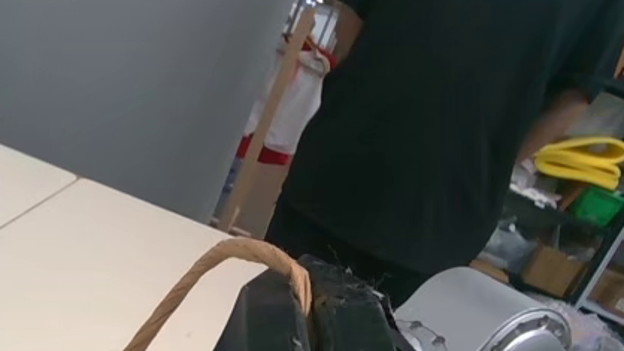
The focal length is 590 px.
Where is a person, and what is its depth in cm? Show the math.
Location: (476, 73)
Opposite edges: (340, 12), (564, 127)
Size in the image = √((564 − 340)² + (127 − 12)²) = 252 px
True size ≈ 39.6 cm
Distance = focal length × true size / size in the image = 590 × 39.6 / 252 = 92.7 cm
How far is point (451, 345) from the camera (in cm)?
22.0
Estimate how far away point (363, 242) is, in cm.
93.1
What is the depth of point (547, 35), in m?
0.85
